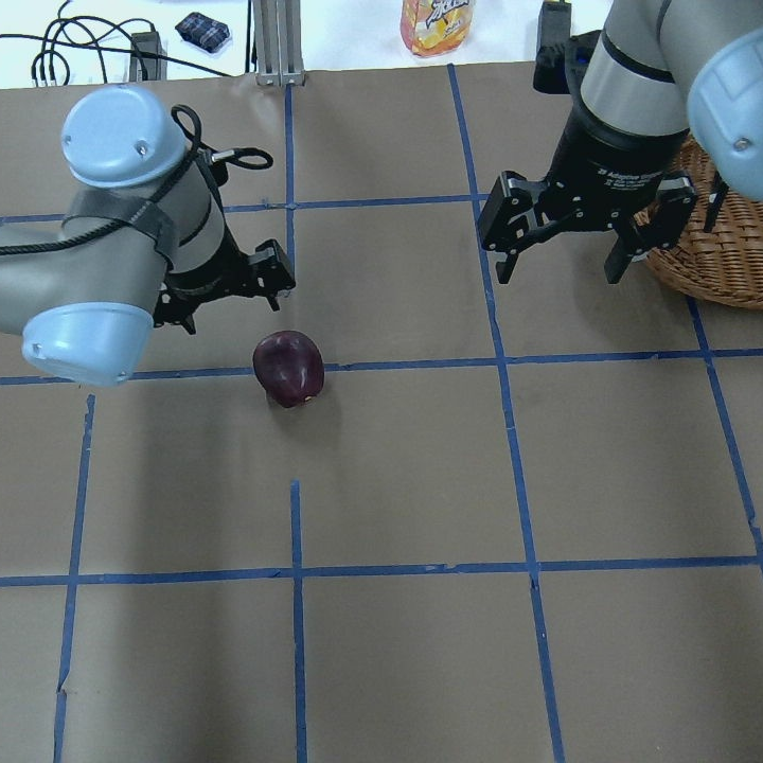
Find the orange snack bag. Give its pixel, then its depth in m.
(427, 27), 1.141 m
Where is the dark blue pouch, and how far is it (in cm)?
(205, 33), 120.6 cm
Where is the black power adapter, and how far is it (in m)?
(148, 58), 1.172 m
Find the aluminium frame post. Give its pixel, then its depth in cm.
(277, 23), 97.3 cm
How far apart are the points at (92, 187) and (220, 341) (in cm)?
42.7
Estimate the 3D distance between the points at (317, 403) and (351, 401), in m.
0.040
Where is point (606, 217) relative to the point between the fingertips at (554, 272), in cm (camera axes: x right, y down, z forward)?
0.6, -2.8, -8.5
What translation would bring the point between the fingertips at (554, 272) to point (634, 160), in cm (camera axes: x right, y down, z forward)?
-0.6, -5.0, -15.2
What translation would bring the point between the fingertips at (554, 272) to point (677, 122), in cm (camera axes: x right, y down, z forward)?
0.9, -6.6, -17.5
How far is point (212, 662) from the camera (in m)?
0.751
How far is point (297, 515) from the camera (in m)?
0.808
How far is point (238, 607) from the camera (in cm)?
77.3
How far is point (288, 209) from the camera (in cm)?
98.4
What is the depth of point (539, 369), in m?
0.867
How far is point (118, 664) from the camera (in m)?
0.757
